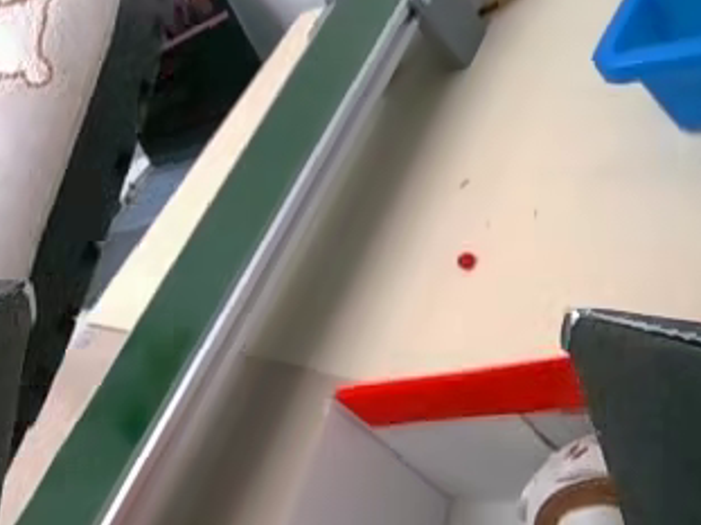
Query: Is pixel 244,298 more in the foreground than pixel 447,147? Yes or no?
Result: yes
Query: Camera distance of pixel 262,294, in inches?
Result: around 19.6 inches
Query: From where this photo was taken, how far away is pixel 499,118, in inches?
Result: around 22.2 inches
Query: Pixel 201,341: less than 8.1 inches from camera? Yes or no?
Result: no
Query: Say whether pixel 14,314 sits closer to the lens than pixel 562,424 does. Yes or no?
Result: yes
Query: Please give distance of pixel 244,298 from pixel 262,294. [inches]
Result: around 0.5 inches
